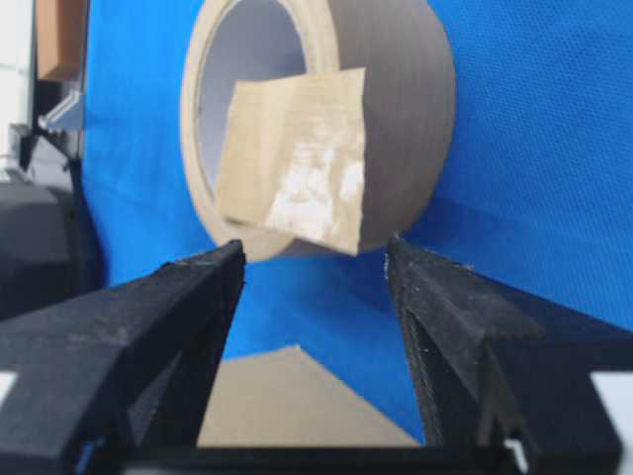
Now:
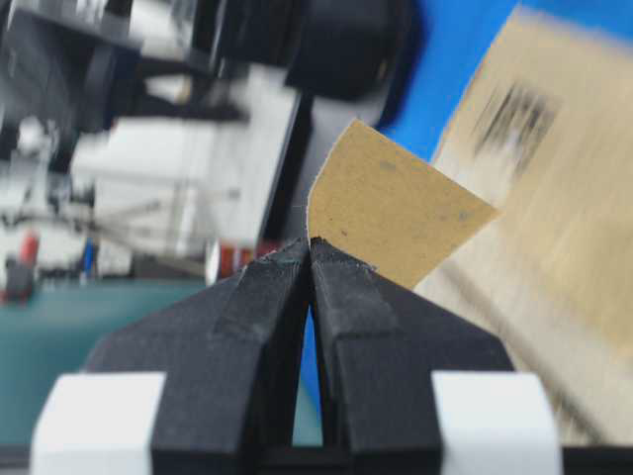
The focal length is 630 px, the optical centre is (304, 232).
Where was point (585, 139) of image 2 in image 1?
out of view
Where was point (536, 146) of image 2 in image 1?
out of view
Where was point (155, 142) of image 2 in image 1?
out of view
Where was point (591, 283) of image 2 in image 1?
out of view
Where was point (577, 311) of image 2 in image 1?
out of view
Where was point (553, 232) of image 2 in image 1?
out of view
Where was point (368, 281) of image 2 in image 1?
on the gripper
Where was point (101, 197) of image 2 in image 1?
out of view
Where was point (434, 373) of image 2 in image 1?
on the gripper
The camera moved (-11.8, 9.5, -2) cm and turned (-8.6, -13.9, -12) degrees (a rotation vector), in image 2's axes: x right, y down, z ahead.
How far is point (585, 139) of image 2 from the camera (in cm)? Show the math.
Same point in image 1: out of view, so can't triangulate
Estimated depth ≈ 20.1 cm
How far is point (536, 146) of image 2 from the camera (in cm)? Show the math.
Same point in image 1: out of view, so can't triangulate
Estimated depth ≈ 22.1 cm
